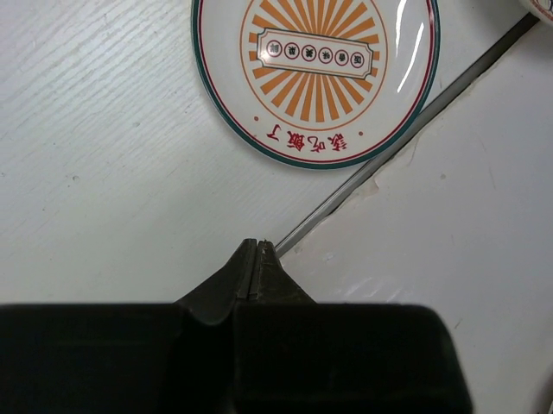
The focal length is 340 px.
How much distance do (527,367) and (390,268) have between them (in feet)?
0.687

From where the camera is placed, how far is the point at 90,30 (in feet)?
0.689

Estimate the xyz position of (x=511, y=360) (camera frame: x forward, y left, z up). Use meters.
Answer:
(0.340, -0.244, -0.152)

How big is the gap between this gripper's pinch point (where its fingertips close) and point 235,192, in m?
0.105

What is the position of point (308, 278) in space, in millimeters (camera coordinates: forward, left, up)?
(270, -30, -54)

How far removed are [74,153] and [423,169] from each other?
0.853 feet

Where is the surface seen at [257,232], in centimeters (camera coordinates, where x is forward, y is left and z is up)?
(25.7, 1.0, -1.7)

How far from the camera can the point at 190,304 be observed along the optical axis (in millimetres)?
78

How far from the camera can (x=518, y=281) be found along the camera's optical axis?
323mm

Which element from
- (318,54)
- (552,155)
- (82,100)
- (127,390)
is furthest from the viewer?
(552,155)

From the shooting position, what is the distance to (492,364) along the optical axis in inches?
13.20

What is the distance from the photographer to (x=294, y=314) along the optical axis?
3.3 cm

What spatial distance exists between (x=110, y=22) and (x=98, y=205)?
0.386 feet

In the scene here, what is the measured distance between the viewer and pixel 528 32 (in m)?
0.278

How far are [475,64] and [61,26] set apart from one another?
0.304 meters

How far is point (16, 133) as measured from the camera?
0.211 meters

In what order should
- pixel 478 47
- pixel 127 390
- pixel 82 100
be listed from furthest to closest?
pixel 478 47 > pixel 82 100 > pixel 127 390

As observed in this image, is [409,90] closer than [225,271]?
No

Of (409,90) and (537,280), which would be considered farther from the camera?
(537,280)

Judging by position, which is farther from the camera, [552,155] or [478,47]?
[552,155]

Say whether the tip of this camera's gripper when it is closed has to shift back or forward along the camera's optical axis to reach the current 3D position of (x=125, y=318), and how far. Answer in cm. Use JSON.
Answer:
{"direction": "back", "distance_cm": 11.6}

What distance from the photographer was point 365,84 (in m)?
0.252

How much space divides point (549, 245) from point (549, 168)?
76mm

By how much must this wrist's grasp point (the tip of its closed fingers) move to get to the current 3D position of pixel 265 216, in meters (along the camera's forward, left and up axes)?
(0.107, -0.002, 0.012)

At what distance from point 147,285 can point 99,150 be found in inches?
3.92

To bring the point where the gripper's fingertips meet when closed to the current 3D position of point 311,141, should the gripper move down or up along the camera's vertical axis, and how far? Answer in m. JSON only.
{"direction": "up", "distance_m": 0.067}

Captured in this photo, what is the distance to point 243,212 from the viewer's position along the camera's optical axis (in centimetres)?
25.2
